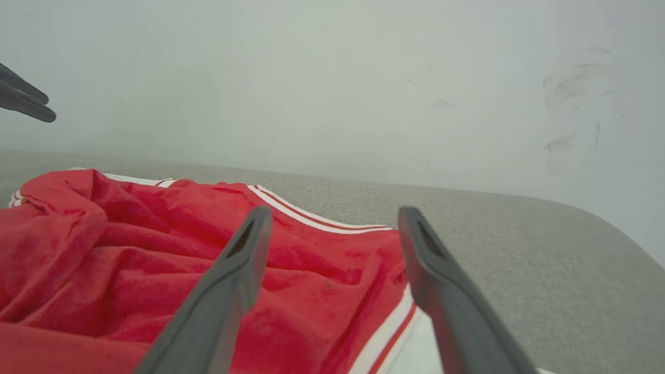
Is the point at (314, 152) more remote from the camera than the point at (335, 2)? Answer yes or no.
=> yes
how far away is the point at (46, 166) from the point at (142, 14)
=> roughly 25.4 cm
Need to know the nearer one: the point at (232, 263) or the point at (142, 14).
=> the point at (232, 263)
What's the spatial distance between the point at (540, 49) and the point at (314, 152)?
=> roughly 36.2 cm
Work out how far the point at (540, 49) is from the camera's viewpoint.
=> roughly 44.4 cm
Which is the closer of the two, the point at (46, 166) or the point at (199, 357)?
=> the point at (199, 357)
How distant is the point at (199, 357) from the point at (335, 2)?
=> roughly 47.3 cm
